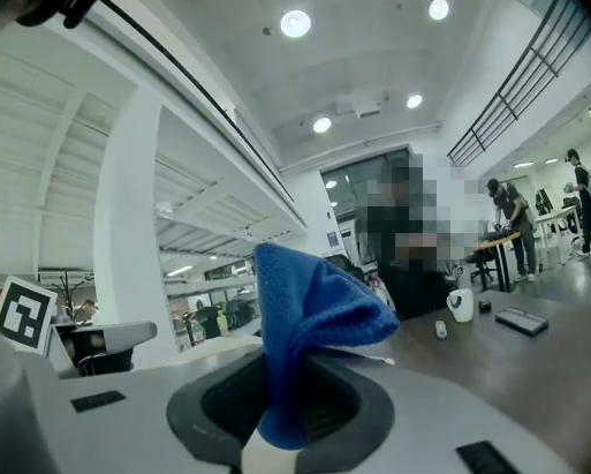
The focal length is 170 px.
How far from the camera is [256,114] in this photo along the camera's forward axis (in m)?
4.673

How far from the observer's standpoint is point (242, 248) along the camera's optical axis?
2162 mm

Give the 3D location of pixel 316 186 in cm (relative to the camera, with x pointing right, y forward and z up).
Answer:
(74.5, 616.6, 181.6)

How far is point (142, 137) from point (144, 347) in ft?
3.341

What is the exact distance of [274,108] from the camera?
186.85 inches

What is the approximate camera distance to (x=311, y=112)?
5.173 m

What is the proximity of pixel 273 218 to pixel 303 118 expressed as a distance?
3.701 metres

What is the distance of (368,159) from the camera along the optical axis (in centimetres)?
618.4

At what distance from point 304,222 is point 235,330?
15.130 feet

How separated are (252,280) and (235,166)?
126.2 cm

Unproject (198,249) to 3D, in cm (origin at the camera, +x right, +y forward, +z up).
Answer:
(-102.7, 168.4, -11.8)

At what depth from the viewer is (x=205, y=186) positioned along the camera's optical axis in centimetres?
233.9

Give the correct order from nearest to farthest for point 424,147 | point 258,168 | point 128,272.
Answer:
point 128,272 → point 258,168 → point 424,147

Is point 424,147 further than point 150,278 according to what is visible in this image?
Yes

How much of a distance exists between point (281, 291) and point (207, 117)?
1937 mm

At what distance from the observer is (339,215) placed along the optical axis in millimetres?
6125

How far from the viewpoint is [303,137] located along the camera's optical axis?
6111 mm

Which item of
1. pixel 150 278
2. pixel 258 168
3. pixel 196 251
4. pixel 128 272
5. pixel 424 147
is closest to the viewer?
pixel 128 272

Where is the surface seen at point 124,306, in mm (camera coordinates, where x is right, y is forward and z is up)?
(-599, 419, -226)

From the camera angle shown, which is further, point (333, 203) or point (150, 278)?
point (333, 203)

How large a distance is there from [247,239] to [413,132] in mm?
7137

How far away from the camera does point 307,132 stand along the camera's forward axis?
5.911 meters
